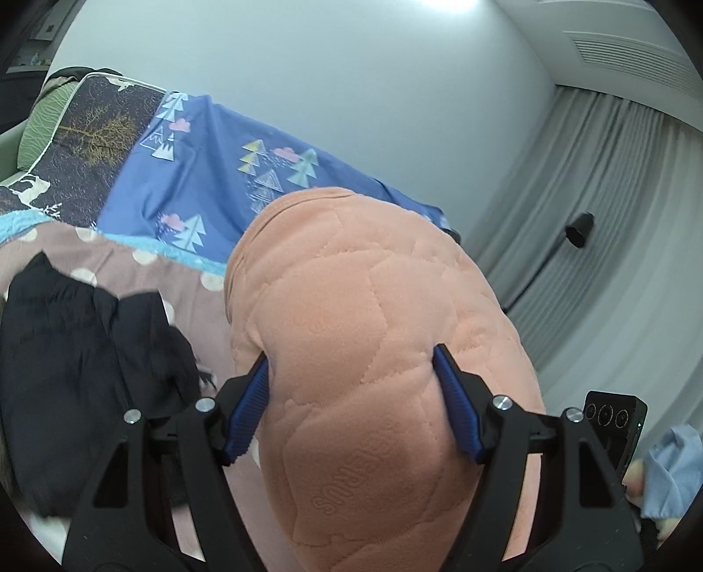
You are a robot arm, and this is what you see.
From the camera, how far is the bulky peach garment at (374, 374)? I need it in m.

The bulky peach garment at (374, 374) sits about 0.090 m away.

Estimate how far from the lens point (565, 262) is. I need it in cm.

The camera is 106.0 cm from point (565, 262).

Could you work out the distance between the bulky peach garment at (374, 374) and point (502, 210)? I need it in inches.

Around 68.8 in, point to point.

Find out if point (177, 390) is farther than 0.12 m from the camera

yes

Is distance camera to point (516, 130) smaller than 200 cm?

yes

